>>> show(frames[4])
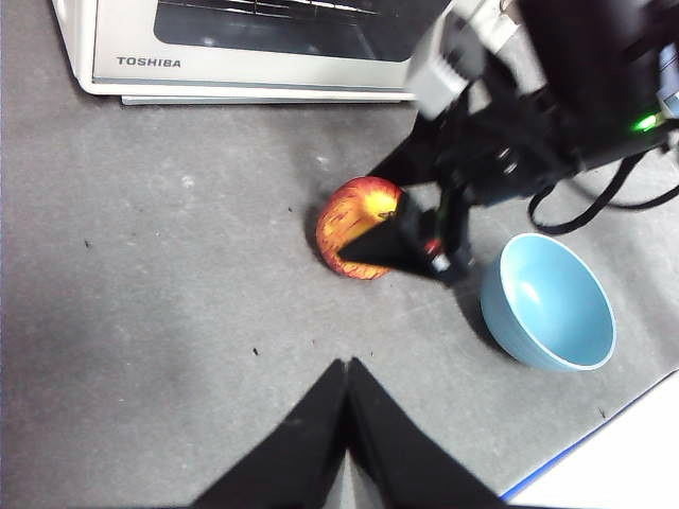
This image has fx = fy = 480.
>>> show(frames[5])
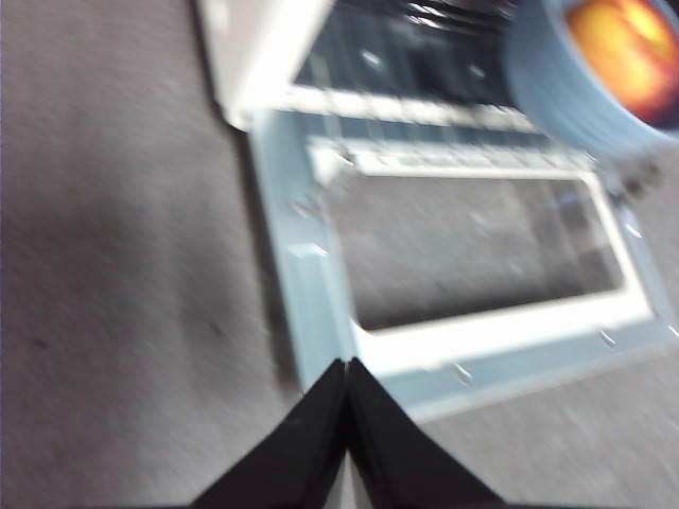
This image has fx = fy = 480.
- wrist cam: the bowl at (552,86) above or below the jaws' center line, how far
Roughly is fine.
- Viewed through the wrist-mounted camera, the bowl at (552,86) is displaced vertically from the gripper's boresight by 6 centimeters up.
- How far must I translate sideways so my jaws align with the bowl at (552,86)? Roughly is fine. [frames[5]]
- The side offset from the fingertips to the bowl at (552,86) works out to 12 centimeters right.
